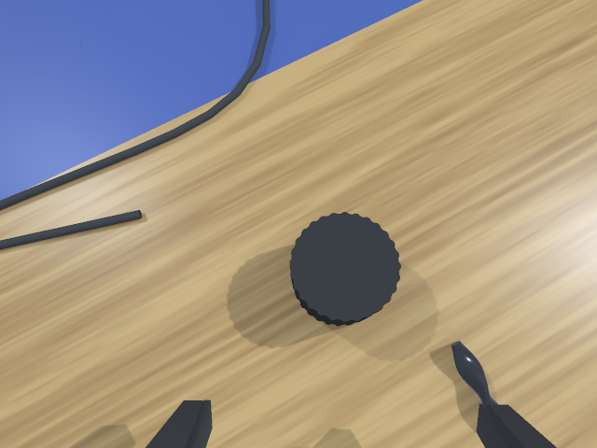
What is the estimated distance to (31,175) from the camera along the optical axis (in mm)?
188

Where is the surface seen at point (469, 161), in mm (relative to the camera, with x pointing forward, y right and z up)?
(185, 81, 30)

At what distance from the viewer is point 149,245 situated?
17.5 cm

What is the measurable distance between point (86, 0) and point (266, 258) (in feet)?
0.594

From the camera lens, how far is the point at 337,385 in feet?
0.514

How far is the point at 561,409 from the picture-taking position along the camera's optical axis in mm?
153

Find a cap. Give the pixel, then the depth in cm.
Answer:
(344, 269), 14.1 cm

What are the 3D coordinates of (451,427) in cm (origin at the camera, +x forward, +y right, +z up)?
(15.1, 5.9, -7.8)

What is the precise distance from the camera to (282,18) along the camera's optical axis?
0.702 feet

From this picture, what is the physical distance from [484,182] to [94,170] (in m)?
0.182

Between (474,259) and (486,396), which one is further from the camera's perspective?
(474,259)

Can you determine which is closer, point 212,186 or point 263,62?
point 212,186

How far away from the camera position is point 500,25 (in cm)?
20.8

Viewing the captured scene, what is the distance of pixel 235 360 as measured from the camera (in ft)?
0.525

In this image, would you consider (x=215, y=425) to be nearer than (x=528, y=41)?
Yes

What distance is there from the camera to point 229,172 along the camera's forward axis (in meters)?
0.185

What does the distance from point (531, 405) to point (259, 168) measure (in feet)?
0.490

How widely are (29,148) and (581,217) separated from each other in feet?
0.857
